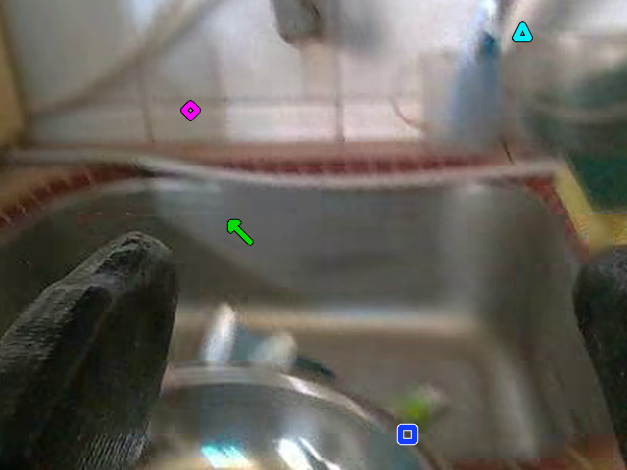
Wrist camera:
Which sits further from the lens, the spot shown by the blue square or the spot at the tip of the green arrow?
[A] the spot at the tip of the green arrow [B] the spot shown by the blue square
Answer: [A]
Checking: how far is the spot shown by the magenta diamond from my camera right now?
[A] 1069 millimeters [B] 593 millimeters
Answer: [B]
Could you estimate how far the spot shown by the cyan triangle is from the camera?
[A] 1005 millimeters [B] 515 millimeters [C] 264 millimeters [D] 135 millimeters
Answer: [B]
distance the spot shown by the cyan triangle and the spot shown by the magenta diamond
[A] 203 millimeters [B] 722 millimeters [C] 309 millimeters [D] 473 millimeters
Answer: [C]
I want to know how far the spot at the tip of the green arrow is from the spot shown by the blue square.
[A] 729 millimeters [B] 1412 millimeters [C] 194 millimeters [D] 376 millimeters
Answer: [D]
